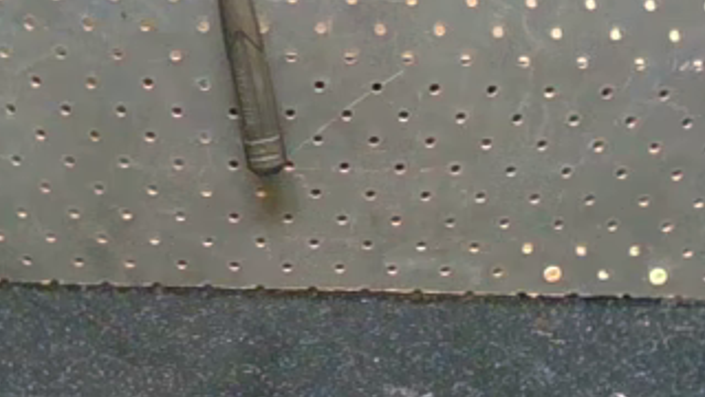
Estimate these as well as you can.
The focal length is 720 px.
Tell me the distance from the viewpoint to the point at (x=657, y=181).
Approx. 13.3 inches.

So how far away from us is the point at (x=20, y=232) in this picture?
Approx. 13.3 inches.

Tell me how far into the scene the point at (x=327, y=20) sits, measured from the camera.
Approx. 12.0 inches.

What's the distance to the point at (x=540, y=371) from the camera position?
Approx. 12.7 inches.

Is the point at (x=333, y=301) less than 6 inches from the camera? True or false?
False.

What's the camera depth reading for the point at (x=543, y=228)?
Approx. 13.6 inches.

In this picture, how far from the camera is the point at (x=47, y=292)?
Approx. 13.6 inches.

